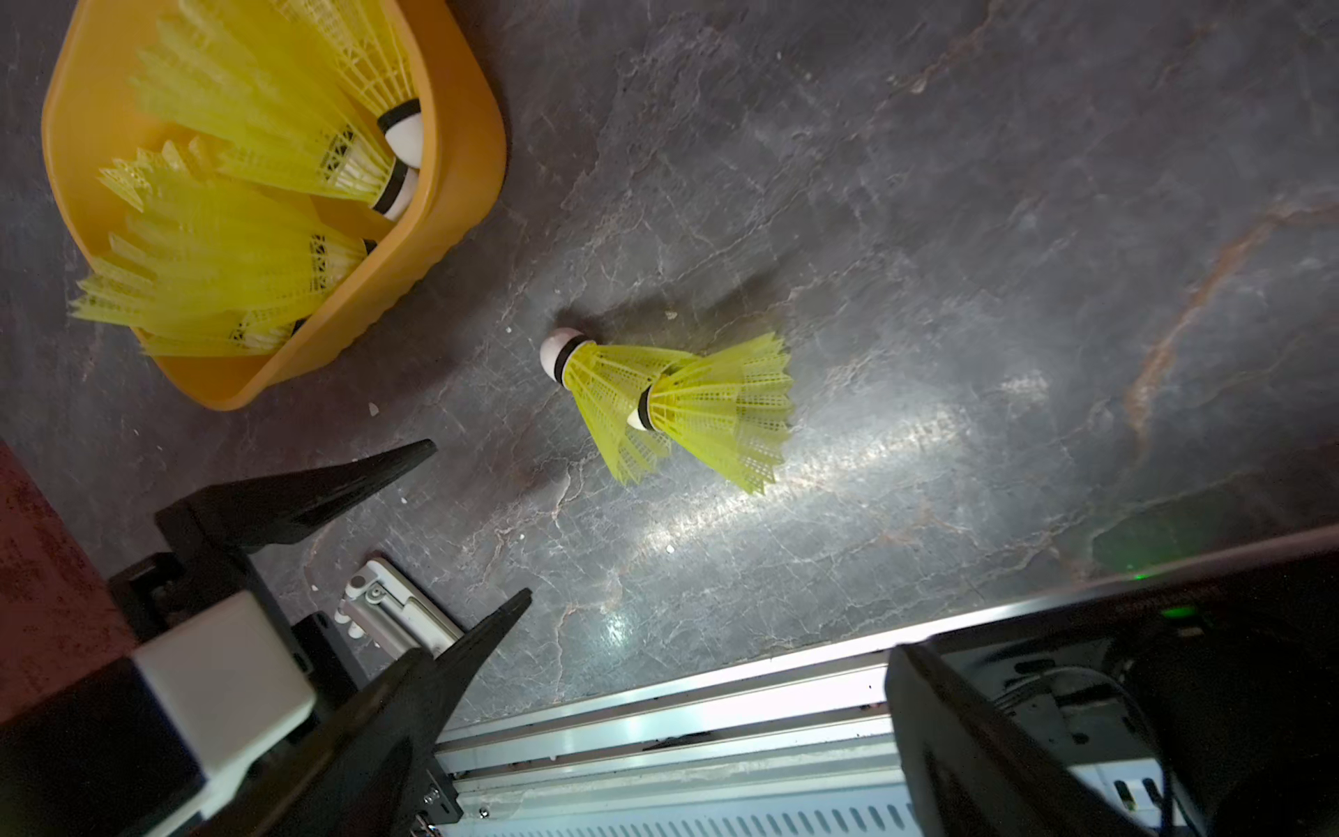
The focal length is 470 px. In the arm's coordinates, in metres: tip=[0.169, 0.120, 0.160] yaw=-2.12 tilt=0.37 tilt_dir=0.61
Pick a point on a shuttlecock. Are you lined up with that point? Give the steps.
Shuttlecock: at (607, 376)
Where the gripper would land: (767, 422)
Error right in the picture ~ -0.070 m
Error up in the picture ~ 0.024 m
Picture right, in the arm's axes = (cos(yaw), sin(yaw)) = (cos(-2.12), sin(-2.12)) = (-0.522, -0.853)
Picture up, in the arm's axes = (-sin(yaw), cos(yaw)) = (0.853, -0.522)
Move = error right * picture right + error up * picture up = -0.070 * (-0.522, -0.853) + 0.024 * (0.853, -0.522) = (0.057, 0.047) m
New position = tip + move = (0.169, 0.120) + (0.057, 0.047) = (0.226, 0.167) m
Length of the move = sqrt(0.057**2 + 0.047**2) = 0.074 m
Lined up (within 0.02 m)? 0.074 >= 0.02, so no
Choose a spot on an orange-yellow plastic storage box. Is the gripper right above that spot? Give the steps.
Orange-yellow plastic storage box: at (109, 47)
Where the gripper would land: (767, 422)
Error right in the picture ~ -0.310 m
Error up in the picture ~ 0.158 m
Picture right, in the arm's axes = (cos(yaw), sin(yaw)) = (cos(-2.12), sin(-2.12)) = (-0.522, -0.853)
Picture up, in the arm's axes = (-sin(yaw), cos(yaw)) = (0.853, -0.522)
Move = error right * picture right + error up * picture up = -0.310 * (-0.522, -0.853) + 0.158 * (0.853, -0.522) = (0.297, 0.182) m
New position = tip + move = (0.169, 0.120) + (0.297, 0.182) = (0.466, 0.302) m
Length of the move = sqrt(0.297**2 + 0.182**2) = 0.348 m
Lined up (within 0.02 m)? 0.348 >= 0.02, so no
